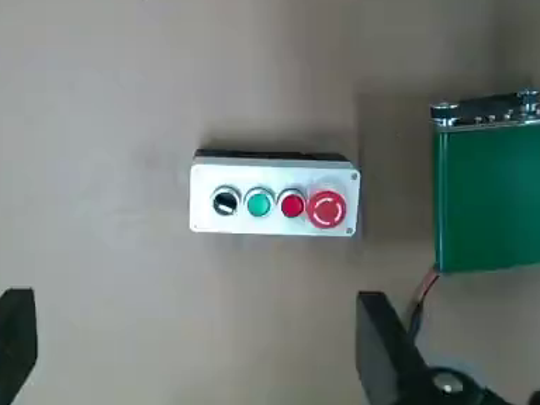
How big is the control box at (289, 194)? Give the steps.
Physical size ≈ 17.0 cm
Endpoints: (189, 190), (358, 197)
Size in pixels = √((358 − 189)² + (197 − 190)²) = 169 px
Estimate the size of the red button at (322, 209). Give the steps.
Physical size ≈ 3.6 cm
Endpoints: (309, 213), (345, 205)
Size in pixels = √((345 − 309)² + (213 − 205)²) = 37 px
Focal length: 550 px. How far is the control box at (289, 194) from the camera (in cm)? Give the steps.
Distance = focal length × physical size / size in pixels = 550 × 17.0 / 169 = 55.3 cm
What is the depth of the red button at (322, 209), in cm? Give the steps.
Distance = focal length × physical size / size in pixels = 550 × 3.6 / 37 = 53.5 cm
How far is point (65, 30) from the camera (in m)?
0.58
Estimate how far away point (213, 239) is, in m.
0.63
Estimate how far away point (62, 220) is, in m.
0.62
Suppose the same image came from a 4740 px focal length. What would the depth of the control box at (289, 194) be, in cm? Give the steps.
Distance = focal length × physical size / size in pixels = 4740 × 17.0 / 169 = 476.8 cm
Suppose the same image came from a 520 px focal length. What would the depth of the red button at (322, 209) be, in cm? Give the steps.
Distance = focal length × physical size / size in pixels = 520 × 3.6 / 37 = 50.6 cm
